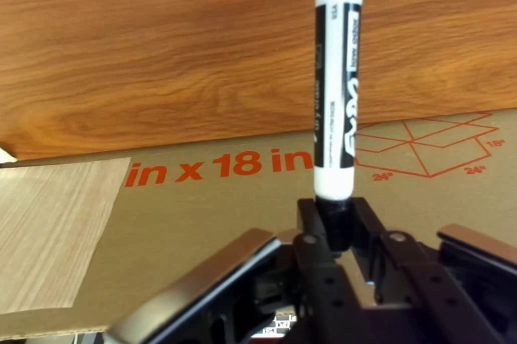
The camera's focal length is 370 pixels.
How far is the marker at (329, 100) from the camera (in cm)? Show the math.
Actual size ≈ 1.7 cm
Opposite edges: (314, 100), (357, 100)
Size in pixels = 357 - 314 = 43 px
Distance = focal length · actual size / size in pixels = 370 · 1.7 / 43 = 14.6 cm
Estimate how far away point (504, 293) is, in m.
0.108
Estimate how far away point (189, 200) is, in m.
0.282
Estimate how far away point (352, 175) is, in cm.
15.9
